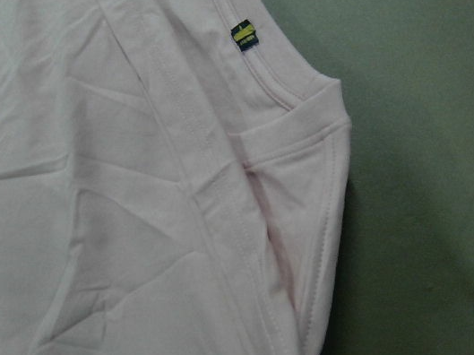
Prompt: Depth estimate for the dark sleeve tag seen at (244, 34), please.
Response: 0.232 m.

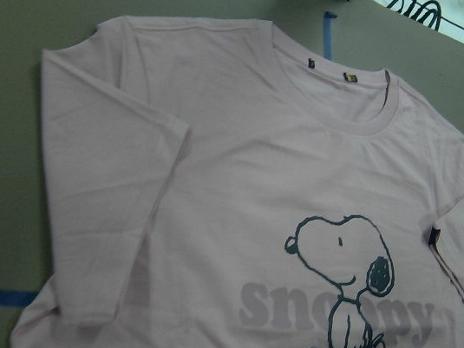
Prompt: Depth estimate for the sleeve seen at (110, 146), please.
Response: 0.308 m.

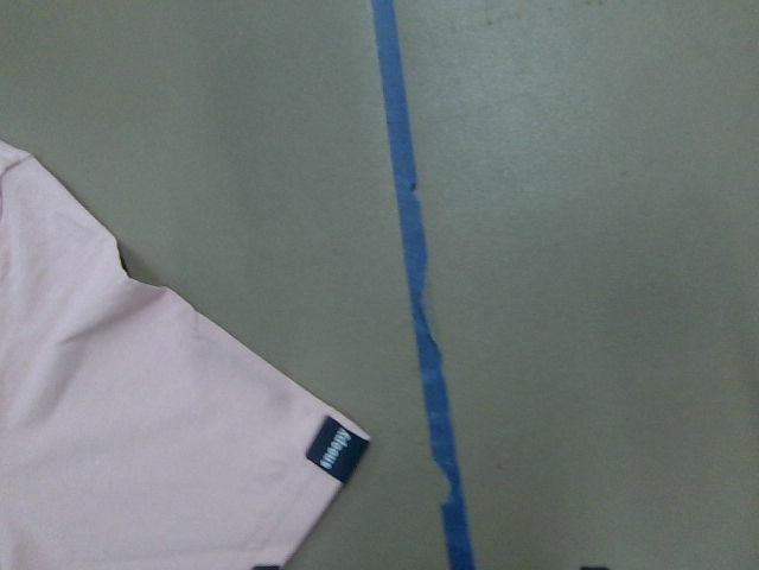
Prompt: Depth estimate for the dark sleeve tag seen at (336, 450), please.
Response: 0.230 m.

